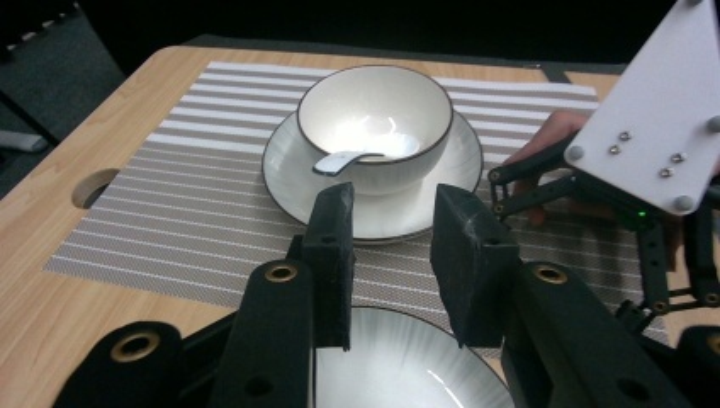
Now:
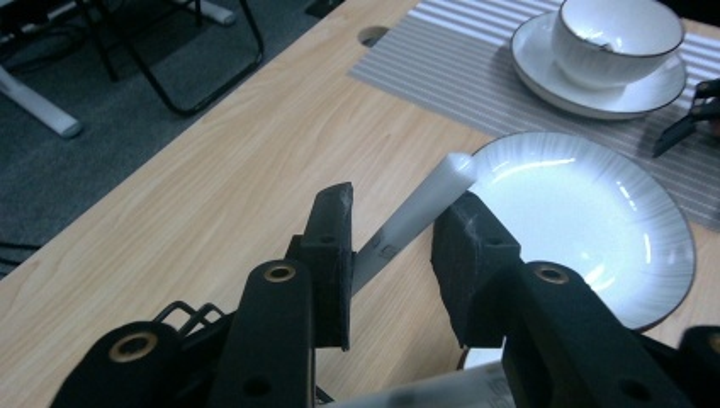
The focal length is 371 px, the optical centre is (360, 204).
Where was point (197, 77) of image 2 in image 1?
hidden
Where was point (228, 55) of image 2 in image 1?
hidden
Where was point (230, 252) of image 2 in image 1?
out of view
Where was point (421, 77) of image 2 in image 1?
[160, 238]
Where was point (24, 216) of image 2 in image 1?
out of view
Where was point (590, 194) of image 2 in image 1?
[399, 389]
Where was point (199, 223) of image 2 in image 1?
out of view
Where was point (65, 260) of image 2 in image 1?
out of view
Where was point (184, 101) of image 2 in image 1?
out of view
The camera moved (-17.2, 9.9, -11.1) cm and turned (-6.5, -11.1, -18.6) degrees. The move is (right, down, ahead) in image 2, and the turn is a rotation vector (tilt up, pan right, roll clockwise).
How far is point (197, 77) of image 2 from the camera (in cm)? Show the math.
Match in image 1: hidden, so can't triangulate
Depth by eye ≈ 137.5 cm
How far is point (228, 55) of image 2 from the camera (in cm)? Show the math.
Match in image 1: hidden, so can't triangulate
Depth by eye ≈ 144.2 cm
